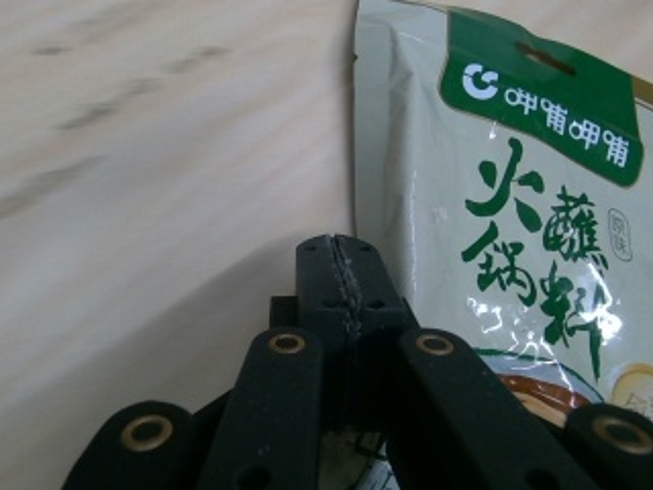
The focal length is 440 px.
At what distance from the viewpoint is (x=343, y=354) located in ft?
0.264

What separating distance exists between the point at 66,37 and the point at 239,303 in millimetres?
92

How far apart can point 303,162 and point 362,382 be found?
68 mm

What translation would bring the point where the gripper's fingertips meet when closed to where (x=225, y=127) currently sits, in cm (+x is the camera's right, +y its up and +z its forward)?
(-3.1, 4.0, 1.1)

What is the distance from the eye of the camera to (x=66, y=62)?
0.119 m

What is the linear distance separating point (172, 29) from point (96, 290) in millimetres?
82

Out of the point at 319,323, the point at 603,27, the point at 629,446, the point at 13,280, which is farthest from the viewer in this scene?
the point at 603,27

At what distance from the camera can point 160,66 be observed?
0.126m

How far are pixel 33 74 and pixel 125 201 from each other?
4.6 centimetres

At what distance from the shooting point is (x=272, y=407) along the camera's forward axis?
5.9 cm

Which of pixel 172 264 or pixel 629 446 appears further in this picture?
pixel 172 264

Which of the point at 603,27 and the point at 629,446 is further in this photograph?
the point at 603,27

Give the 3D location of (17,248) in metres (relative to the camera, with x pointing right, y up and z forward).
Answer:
(-0.075, -0.001, 0.102)

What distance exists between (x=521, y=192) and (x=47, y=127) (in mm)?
132

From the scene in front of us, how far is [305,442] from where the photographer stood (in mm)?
53

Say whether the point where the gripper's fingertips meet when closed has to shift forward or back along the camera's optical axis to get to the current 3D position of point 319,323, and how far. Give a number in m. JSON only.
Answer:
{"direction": "back", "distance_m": 0.034}

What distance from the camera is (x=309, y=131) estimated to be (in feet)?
0.427

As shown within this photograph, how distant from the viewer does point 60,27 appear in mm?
122

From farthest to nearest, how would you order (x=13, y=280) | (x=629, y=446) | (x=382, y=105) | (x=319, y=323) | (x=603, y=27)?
(x=603, y=27)
(x=382, y=105)
(x=13, y=280)
(x=319, y=323)
(x=629, y=446)

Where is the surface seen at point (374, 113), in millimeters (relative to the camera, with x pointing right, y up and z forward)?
(13, 36, 121)

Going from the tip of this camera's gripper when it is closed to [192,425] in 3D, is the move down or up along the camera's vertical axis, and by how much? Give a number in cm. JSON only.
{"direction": "down", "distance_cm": 1.7}

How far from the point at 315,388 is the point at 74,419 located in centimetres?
6.5

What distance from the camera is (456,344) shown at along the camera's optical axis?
7.6 cm

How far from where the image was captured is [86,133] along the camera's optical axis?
0.114 m

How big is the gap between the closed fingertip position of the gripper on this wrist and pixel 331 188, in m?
0.024

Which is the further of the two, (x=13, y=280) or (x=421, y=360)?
(x=13, y=280)

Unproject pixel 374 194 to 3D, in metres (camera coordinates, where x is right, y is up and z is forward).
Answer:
(0.012, 0.013, 0.115)
